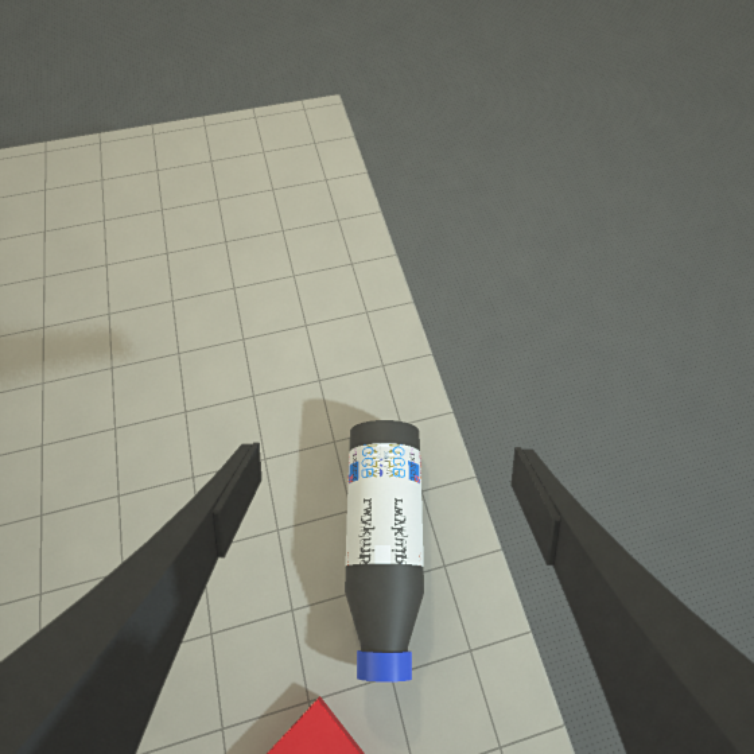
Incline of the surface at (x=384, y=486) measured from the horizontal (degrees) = 2
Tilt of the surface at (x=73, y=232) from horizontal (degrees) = 0
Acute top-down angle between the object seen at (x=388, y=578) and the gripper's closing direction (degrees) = 89
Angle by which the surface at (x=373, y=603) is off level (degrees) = 27
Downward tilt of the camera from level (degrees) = 65
